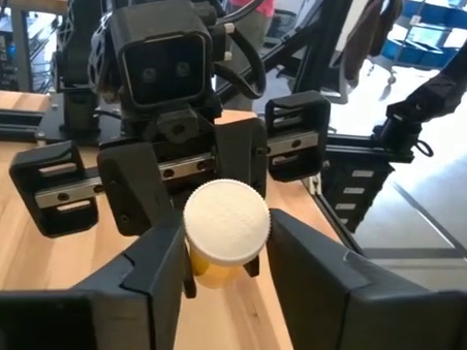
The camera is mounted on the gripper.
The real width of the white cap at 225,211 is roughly 2.4 cm.
